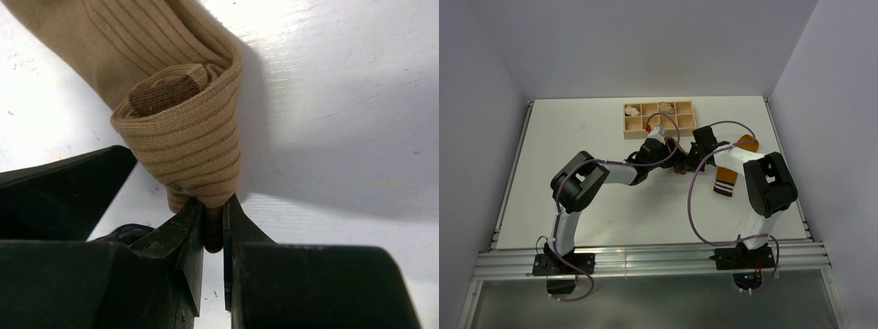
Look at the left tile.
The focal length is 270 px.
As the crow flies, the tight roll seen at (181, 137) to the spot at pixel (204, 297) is 6 centimetres.
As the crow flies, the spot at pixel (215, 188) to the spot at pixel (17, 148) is 22 centimetres.
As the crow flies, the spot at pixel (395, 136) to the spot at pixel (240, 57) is 7 centimetres.
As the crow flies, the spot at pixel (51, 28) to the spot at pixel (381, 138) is 18 centimetres.
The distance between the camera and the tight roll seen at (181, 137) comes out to 11 centimetres.
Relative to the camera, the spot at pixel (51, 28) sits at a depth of 15 centimetres.
